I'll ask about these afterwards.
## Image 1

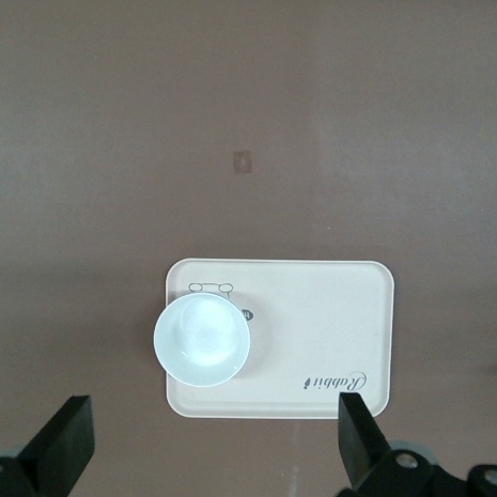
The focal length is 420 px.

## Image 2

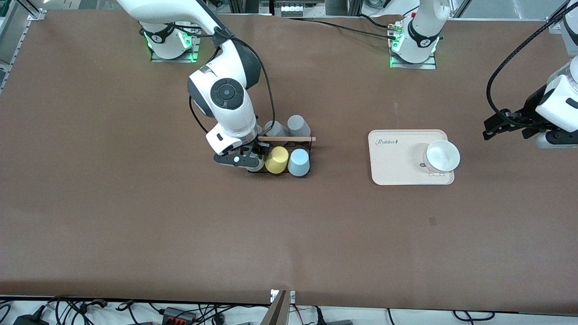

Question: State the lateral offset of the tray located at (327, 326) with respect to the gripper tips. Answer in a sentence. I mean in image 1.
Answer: With respect to the gripper tips, the lateral displacement of the tray located at (327, 326) is 12.4 cm to the right.

